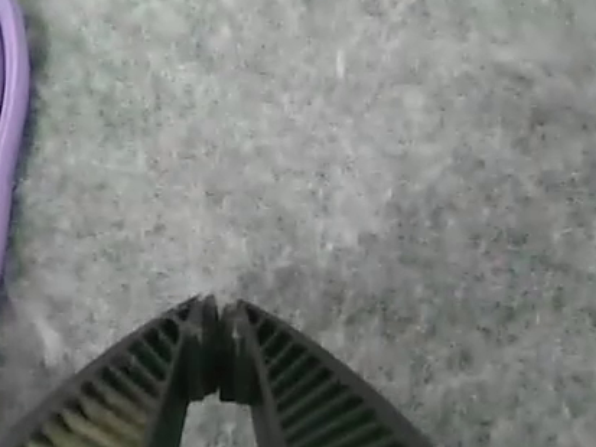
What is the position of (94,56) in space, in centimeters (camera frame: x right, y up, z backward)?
(-4.9, 4.0, -15.3)

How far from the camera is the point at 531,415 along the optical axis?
0.141 metres

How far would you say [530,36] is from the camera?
15.9 cm

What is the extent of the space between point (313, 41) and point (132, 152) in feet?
0.167

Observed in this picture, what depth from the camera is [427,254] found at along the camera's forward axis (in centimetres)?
14.7

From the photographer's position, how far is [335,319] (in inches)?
5.63

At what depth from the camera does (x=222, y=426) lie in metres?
0.137

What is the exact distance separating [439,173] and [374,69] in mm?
29

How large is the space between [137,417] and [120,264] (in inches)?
2.14

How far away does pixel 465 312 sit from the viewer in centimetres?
14.5

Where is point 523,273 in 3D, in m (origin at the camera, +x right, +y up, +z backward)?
(0.050, -0.011, -0.147)

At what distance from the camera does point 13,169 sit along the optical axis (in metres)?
0.146

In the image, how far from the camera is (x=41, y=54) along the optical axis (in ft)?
0.501

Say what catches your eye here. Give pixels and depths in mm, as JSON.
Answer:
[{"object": "strap", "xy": [10, 123], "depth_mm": 144}]
